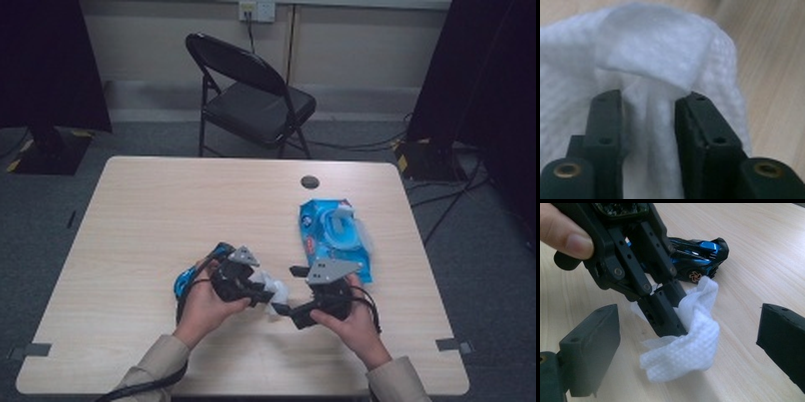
Measured from the camera, the white textured wipe at pixel x=552, y=90 is 8 cm away.
In this image, the depth of the spot at pixel x=798, y=137 is roughly 17 cm.
In this image, the depth of the spot at pixel x=739, y=122 is roughly 10 cm.
